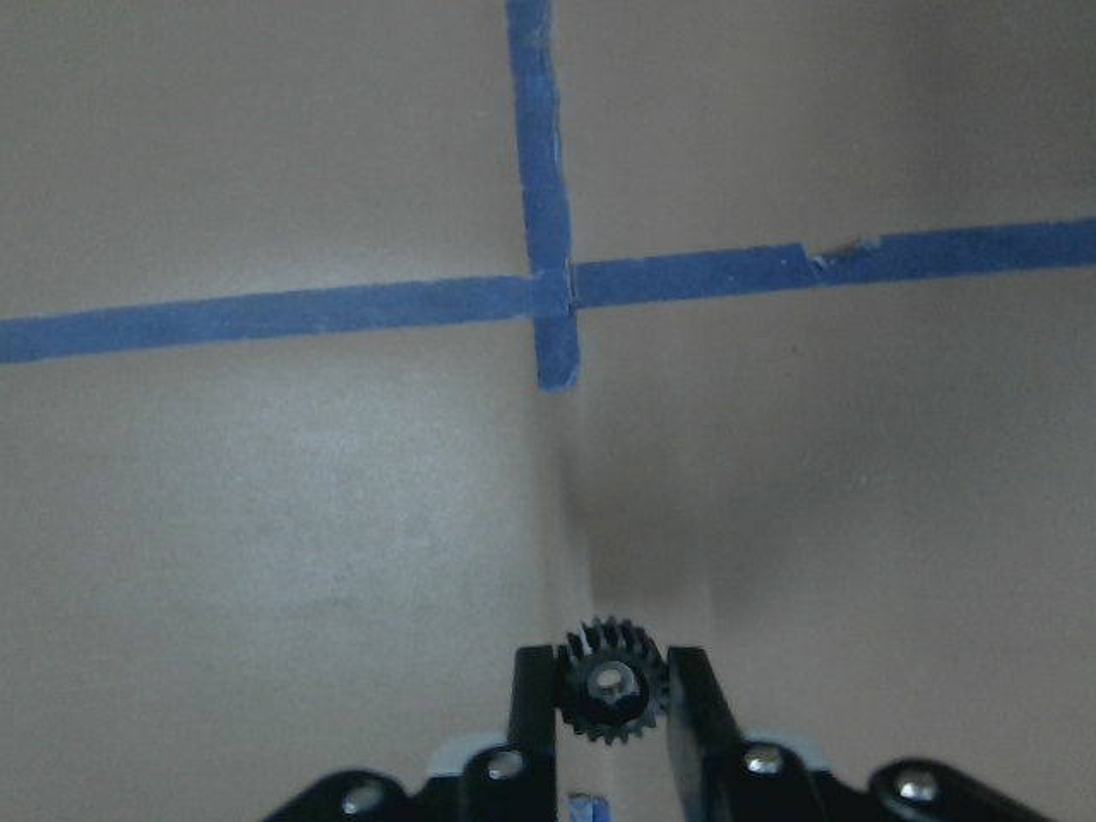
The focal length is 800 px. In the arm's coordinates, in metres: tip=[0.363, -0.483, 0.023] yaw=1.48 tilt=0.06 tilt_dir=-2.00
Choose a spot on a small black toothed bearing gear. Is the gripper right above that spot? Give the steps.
Small black toothed bearing gear: pixel (613, 675)
Where the gripper would land: (610, 697)
Error right in the image ≈ 0.001 m
Error up in the image ≈ 0.009 m
Image right, in the arm's axes = (cos(yaw), sin(yaw)) = (cos(1.48), sin(1.48)) = (0.091, 0.996)
Image up, in the arm's axes = (-sin(yaw), cos(yaw)) = (-0.996, 0.091)
Move = error right × image right + error up × image up = 0.001 × (0.091, 0.996) + 0.009 × (-0.996, 0.091) = (-0.009, 0.002) m
Goal = tip + move = (0.363, -0.483) + (-0.009, 0.002) = (0.354, -0.481) m
Distance to move = √((-0.009)² + 0.002²) = 0.009 m
Lined up (within 0.02 m)? 0.009 < 0.02, so yes
